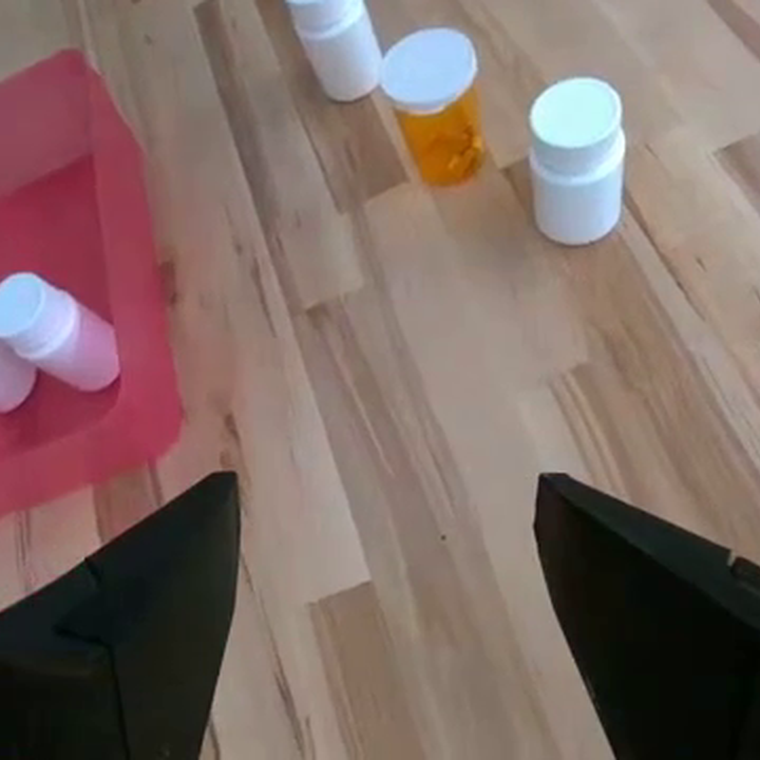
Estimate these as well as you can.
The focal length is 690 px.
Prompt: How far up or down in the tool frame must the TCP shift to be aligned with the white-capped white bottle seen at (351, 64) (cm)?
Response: 8.7 up

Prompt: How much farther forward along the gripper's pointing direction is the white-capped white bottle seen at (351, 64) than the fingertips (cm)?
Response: 33.0

